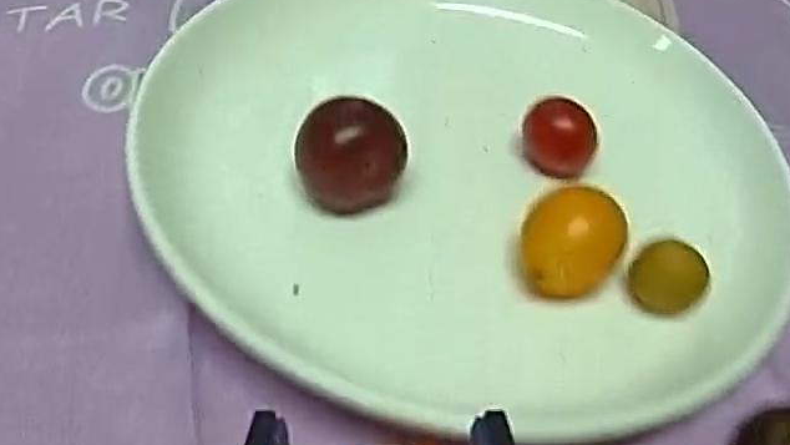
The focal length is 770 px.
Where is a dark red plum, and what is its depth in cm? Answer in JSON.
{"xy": [349, 153], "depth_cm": 25.6}
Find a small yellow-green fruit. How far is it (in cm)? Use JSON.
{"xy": [667, 274], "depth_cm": 24.6}
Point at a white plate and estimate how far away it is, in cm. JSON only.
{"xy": [249, 217], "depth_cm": 26.9}
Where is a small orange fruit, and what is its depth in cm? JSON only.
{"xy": [571, 238], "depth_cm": 24.2}
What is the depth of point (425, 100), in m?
0.323
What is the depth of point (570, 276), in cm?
24.5
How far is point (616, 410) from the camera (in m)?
0.202
